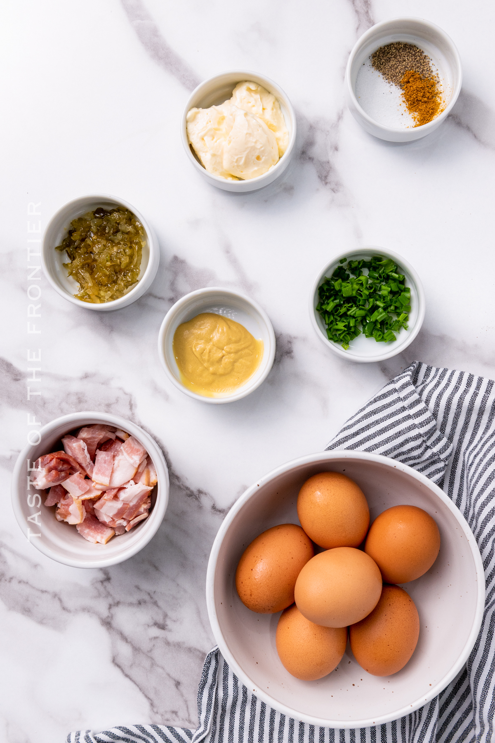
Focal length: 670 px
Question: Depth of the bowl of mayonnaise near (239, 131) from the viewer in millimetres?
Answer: 421

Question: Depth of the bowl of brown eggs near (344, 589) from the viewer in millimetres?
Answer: 351

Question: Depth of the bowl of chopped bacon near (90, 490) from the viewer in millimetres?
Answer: 425

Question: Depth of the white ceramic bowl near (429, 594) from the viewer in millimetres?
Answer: 395

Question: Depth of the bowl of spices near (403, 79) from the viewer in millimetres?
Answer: 447

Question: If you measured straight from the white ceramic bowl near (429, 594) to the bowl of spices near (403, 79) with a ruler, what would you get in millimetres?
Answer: 329

